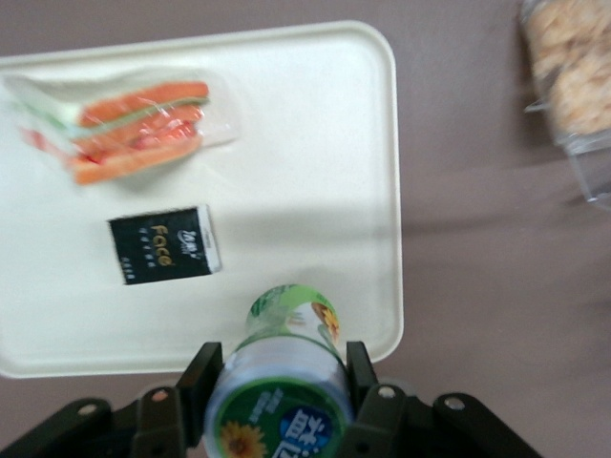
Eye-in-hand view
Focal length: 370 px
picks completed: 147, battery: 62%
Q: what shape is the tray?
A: it's a rectangle with rounded corners.
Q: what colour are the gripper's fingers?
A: the gripper's fingers are black.
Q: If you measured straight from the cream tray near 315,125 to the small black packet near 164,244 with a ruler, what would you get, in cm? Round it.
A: 15 centimeters
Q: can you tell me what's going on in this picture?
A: a black gripper is holding a green and white container by a pale tray that has a small dark packet and a clear-wrapped orange and green item on it, with another clear package off to the right.
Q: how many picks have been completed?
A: 147 picks have been completed.
